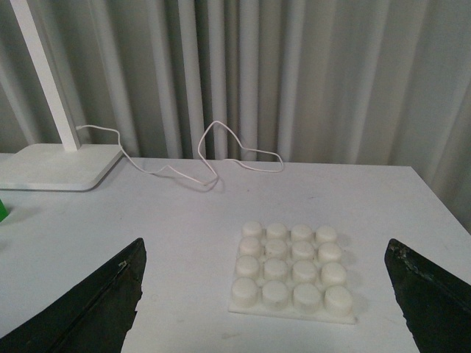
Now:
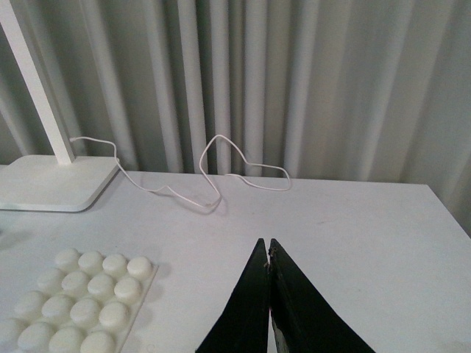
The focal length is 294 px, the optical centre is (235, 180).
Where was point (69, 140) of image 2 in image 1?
[75, 128]
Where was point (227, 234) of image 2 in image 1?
[224, 208]
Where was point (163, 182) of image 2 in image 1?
[163, 166]
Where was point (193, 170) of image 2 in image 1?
[191, 155]
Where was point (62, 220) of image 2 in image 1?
[70, 198]
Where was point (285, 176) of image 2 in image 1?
[278, 160]
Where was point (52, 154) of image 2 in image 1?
[60, 142]
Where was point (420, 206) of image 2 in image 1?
[404, 184]
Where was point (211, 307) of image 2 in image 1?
[210, 265]
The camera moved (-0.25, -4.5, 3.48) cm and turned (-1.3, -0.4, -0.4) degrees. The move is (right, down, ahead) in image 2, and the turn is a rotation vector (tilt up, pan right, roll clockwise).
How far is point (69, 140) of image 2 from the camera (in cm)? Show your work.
Match in image 1: (75, 128)
Lens distortion: small
Corrected for the turn = (75, 128) rotated by (1.3, 0.4, 0.4) degrees = (77, 120)
Shift in y = 120 - 140 = -20 px
Pixels from centre = 120 - 180 = -60 px
Depth = (focal length * move down - pixels from centre * move ahead) / shift = (294 * (-4.5) - (-60) * 3.48) / (-20) = (-1323 - (-208.8)) / (-20) = -1114.2 / (-20) = 55.7 cm
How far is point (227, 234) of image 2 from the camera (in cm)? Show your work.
Match in image 1: (224, 208)
Lens distortion: small
Corrected for the turn = (224, 208) rotated by (1.3, 0.4, 0.4) degrees = (226, 201)
Shift in y = 201 - 234 = -33 px
Pixels from centre = 201 - 180 = 21 px
Depth = (focal length * move down - pixels from centre * move ahead) / shift = (294 * (-4.5) - 21 * 3.48) / (-33) = (-1323 - 73.08) / (-33) = -1396.08 / (-33) = 42.3 cm
